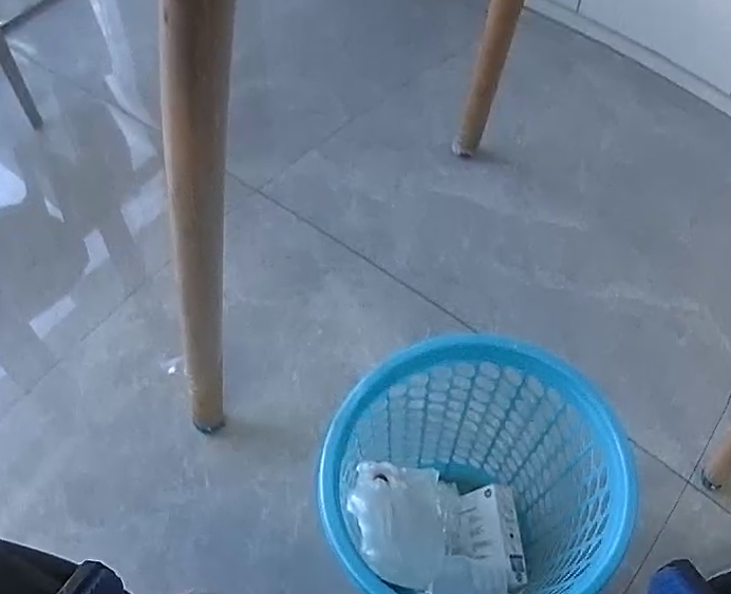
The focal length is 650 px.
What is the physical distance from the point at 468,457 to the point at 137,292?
53.1 centimetres

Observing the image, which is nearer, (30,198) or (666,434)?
(666,434)

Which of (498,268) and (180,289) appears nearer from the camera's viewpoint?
(180,289)

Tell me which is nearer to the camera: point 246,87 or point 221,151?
point 221,151

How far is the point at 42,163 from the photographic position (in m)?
1.094

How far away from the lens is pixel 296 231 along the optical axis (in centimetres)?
98.6

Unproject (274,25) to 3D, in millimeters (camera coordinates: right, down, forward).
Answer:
(-203, -609, 1349)

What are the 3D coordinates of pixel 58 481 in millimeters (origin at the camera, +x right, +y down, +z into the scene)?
(-399, 226, 745)

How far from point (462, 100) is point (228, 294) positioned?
0.598m

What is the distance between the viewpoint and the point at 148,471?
75.9cm

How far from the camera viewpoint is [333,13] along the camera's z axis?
1.383 m

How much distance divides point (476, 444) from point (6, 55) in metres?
1.066

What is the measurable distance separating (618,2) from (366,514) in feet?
4.012

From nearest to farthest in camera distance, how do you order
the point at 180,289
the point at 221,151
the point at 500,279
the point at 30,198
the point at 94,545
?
the point at 221,151 → the point at 180,289 → the point at 94,545 → the point at 500,279 → the point at 30,198

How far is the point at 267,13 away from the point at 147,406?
986mm

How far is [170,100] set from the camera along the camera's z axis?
1.309ft

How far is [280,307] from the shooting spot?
90.5cm

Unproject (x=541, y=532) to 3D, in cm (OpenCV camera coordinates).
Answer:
(19.4, 25.5, 65.9)

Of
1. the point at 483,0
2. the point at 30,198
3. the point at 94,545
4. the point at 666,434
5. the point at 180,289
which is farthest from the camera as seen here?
the point at 483,0

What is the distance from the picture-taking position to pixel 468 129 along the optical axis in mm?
1044

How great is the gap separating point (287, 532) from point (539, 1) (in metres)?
1.272

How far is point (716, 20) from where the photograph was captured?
43.28 inches

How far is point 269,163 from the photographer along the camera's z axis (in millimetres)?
1077
